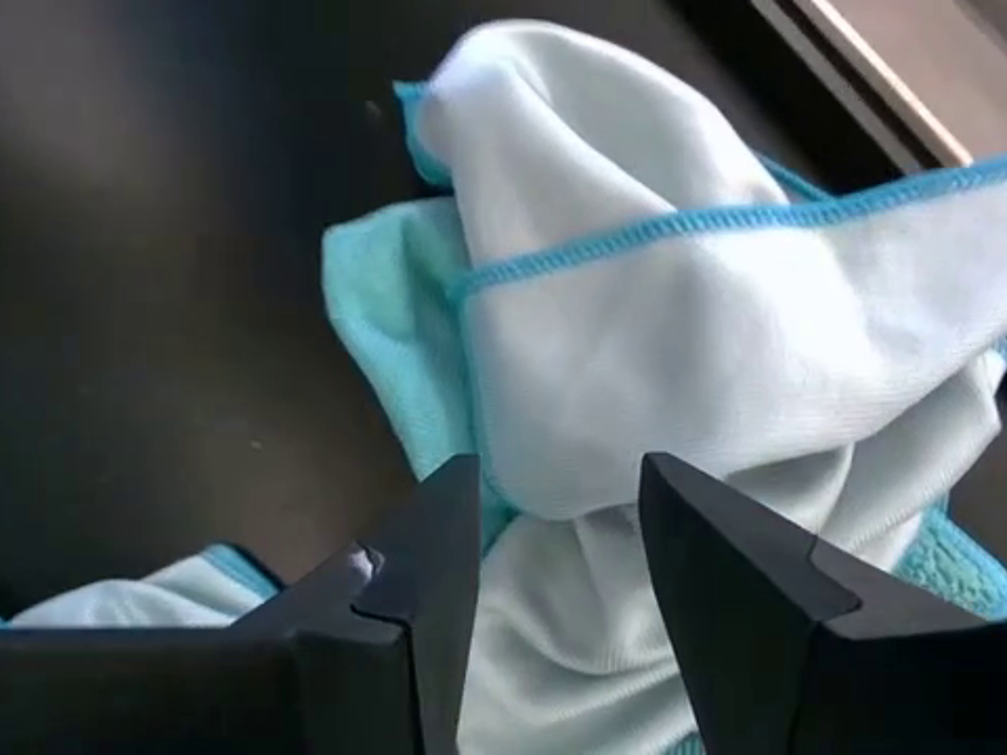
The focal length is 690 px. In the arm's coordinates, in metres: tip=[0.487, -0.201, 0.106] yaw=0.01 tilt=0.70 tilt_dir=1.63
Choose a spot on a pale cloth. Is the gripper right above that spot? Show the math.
Pale cloth: pixel (726, 315)
Going straight down, the gripper lands at: (567, 531)
Offset right in the picture: about 0.035 m
Offset up in the picture: about 0.043 m
Picture right, in the arm's axes = (cos(yaw), sin(yaw)) = (cos(0.01), sin(0.01)) = (1.000, 0.010)
Picture up, in the arm's axes = (-sin(yaw), cos(yaw)) = (-0.010, 1.000)
Move = offset right * picture right + offset up * picture up = 0.035 * (1.000, 0.010) + 0.043 * (-0.010, 1.000) = (0.035, 0.043) m
Target = tip + move = (0.487, -0.201) + (0.035, 0.043) = (0.522, -0.158) m
Distance to move = sqrt(0.035^2 + 0.043^2) = 0.055 m
Lined up (within 0.02 m)? 0.055 >= 0.02, so no
